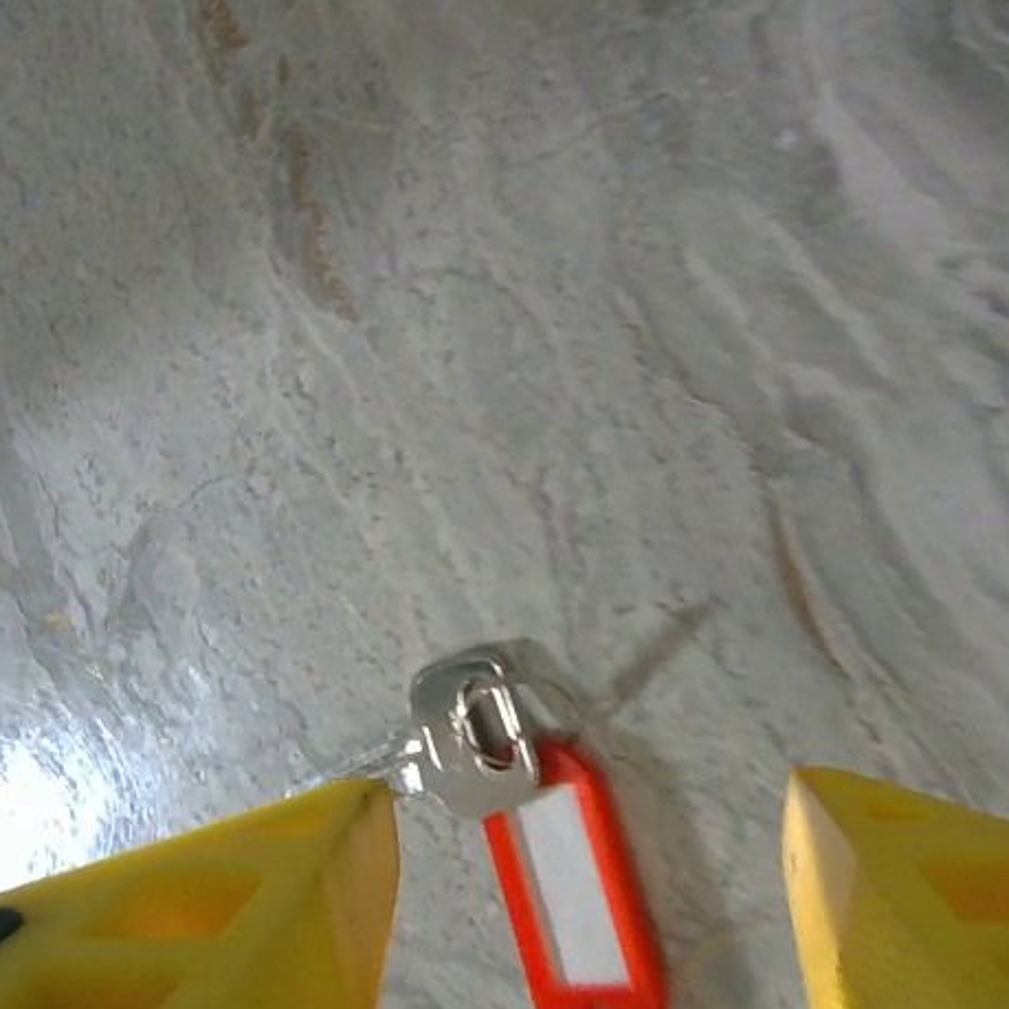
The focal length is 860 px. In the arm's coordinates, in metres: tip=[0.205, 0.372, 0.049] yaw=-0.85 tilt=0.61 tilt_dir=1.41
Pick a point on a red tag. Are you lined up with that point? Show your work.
Red tag: pixel (574, 886)
Spot straight below the gripper: (680, 742)
Offset right in the picture ≈ -0.017 m
Offset up in the picture ≈ -0.024 m
Picture right, in the arm's axes = (cos(yaw), sin(yaw)) = (cos(-0.85), sin(-0.85)) = (0.660, -0.751)
Picture up, in the arm's axes = (-sin(yaw), cos(yaw)) = (0.751, 0.660)
Move = offset right × picture right + offset up × picture up = -0.017 × (0.660, -0.751) + (-0.024) × (0.751, 0.660) = (-0.029, -0.003) m
Goal = tip + move = (0.205, 0.372) + (-0.029, -0.003) = (0.176, 0.369) m
Length of the move = √((-0.029)² + (-0.003)²) = 0.029 m
Lined up (within 0.02 m)? 0.029 ≥ 0.02, so no
